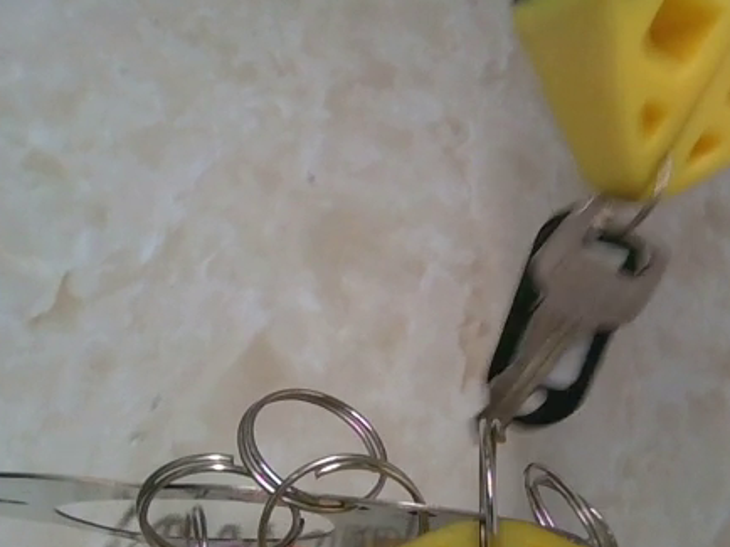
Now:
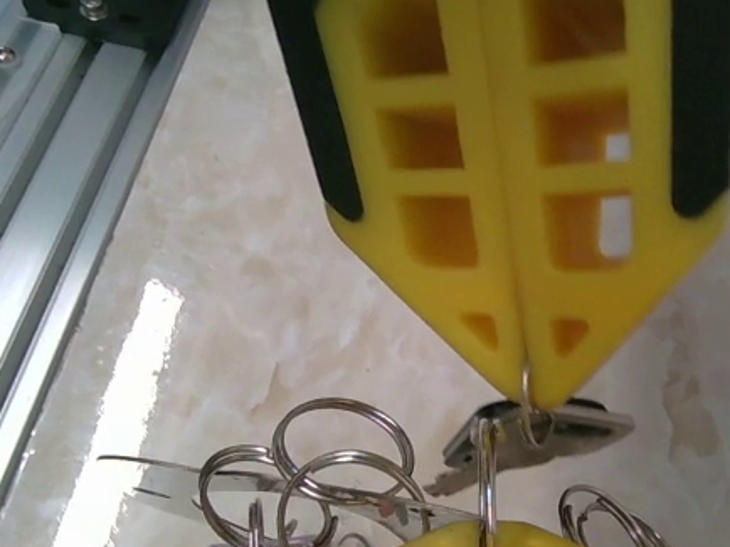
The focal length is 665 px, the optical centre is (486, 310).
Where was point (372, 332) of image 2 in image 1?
[178, 249]
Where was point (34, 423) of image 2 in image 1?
out of view
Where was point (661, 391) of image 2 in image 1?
[459, 330]
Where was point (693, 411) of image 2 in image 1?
[486, 350]
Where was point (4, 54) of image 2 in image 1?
out of view
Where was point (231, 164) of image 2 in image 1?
[10, 42]
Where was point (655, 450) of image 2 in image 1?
[451, 382]
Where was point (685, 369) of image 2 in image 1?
[481, 312]
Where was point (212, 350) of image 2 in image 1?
out of view
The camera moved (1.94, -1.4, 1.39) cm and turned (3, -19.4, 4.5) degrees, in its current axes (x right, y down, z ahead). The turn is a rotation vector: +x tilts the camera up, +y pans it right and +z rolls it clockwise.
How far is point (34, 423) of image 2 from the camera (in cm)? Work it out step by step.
Same point in image 1: out of view, so can't triangulate
Estimated depth ≈ 25.5 cm
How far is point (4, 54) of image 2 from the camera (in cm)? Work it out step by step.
Same point in image 1: out of view, so can't triangulate
Estimated depth ≈ 32.4 cm
